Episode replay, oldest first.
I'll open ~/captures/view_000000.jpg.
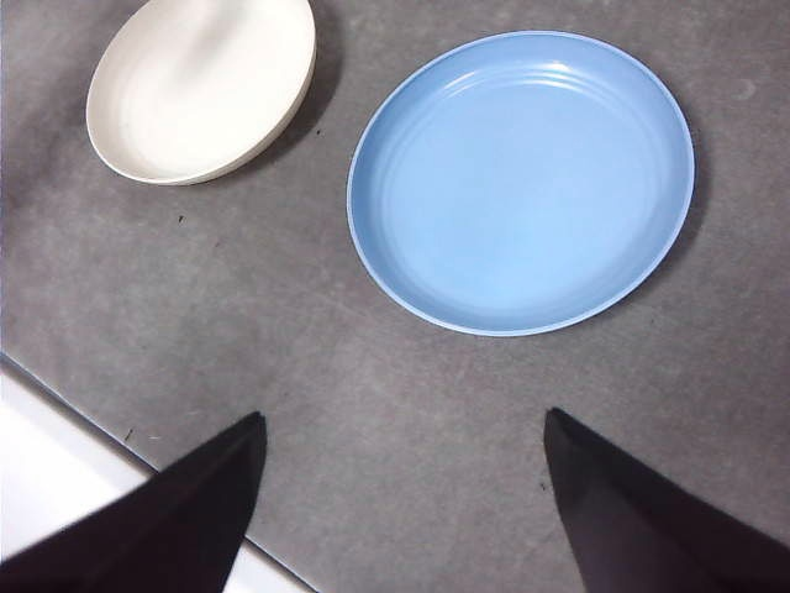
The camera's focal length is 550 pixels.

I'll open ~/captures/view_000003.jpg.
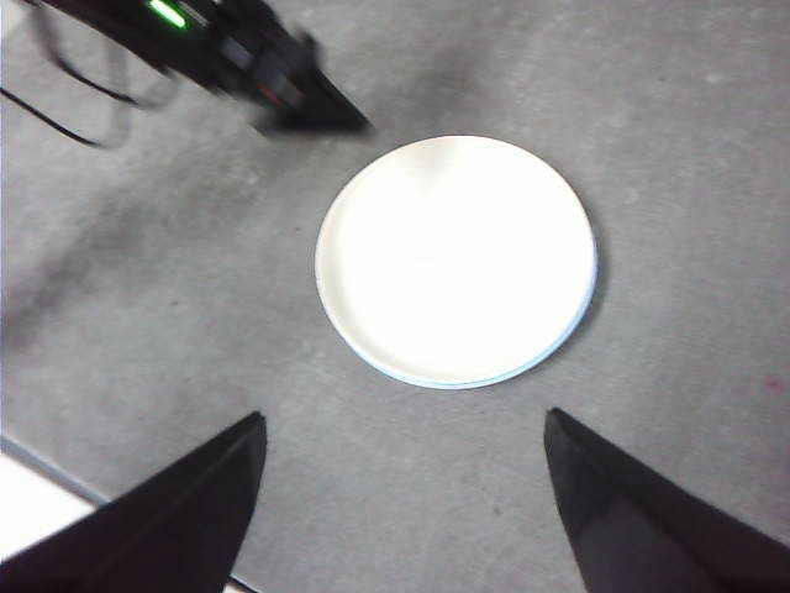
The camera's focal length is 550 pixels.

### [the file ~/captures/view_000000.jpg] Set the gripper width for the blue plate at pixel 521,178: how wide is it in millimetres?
199 mm

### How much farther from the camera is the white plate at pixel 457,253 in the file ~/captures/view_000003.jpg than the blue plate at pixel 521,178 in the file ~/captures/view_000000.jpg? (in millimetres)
94 mm

